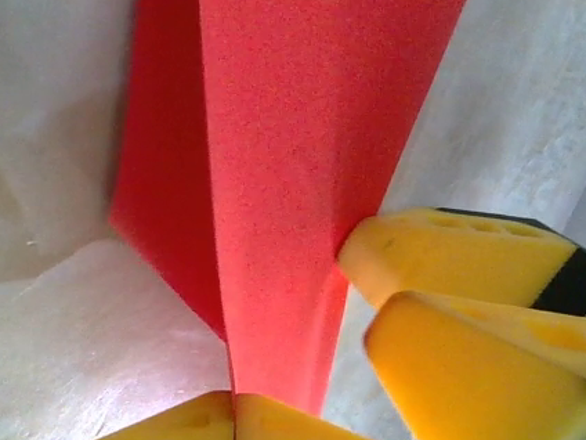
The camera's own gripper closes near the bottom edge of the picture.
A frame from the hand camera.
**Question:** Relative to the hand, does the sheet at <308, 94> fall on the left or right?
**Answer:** right

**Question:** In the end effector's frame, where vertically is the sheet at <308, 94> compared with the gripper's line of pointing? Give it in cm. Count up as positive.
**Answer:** +4.8

